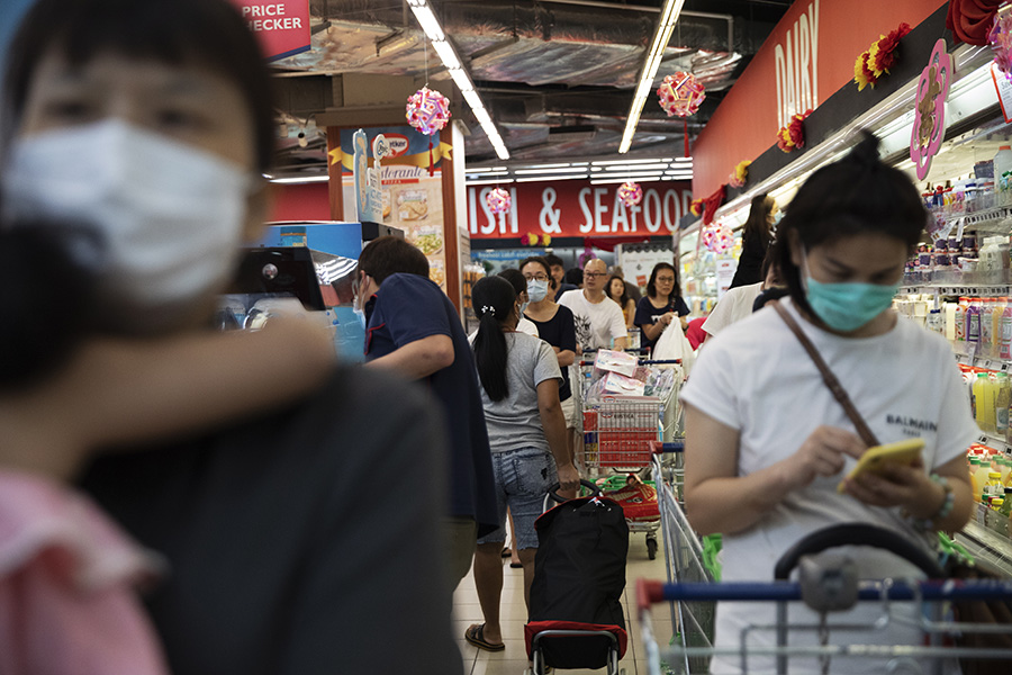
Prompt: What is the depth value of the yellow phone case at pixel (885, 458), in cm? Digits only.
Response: 195.2

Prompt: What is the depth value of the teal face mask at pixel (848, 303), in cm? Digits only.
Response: 206.3

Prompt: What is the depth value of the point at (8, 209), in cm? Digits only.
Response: 135.3

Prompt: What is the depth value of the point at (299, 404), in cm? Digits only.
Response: 142.8

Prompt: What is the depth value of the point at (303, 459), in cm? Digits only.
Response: 141.7

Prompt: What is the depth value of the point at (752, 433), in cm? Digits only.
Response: 212.2

